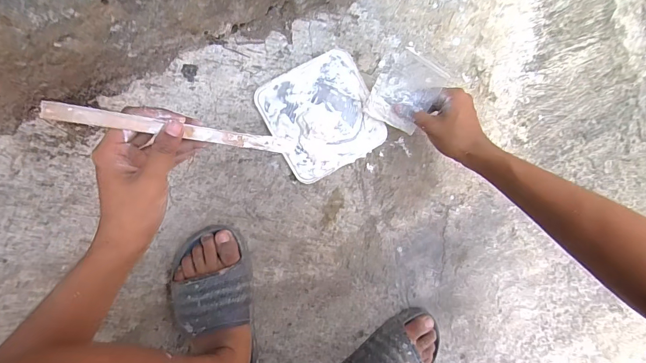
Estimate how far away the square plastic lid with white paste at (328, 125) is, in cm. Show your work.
Endpoints: (297, 66), (349, 164)
Actual size ≈ 16.6 cm
Size in pixels = sqrt((349 - 297)^2 + (164 - 66)^2) = 111 px
Focal length ≈ 350 px
Depth = focal length * actual size / size in pixels = 350 * 16.6 / 111 = 52.3 cm
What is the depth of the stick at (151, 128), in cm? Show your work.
Endpoints: (38, 109), (294, 146)
Actual size ≈ 25.7 cm
Size in pixels = sqrt((294 - 38)^2 + (146 - 109)^2) = 259 px
Depth = focal length * actual size / size in pixels = 350 * 25.7 / 259 = 34.7 cm
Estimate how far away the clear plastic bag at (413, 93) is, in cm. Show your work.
Endpoints: (378, 67), (439, 105)
Actual size ≈ 9.9 cm
Size in pixels = sqrt((439 - 378)^2 + (105 - 67)^2) = 72 px
Depth = focal length * actual size / size in pixels = 350 * 9.9 / 72 = 48.1 cm
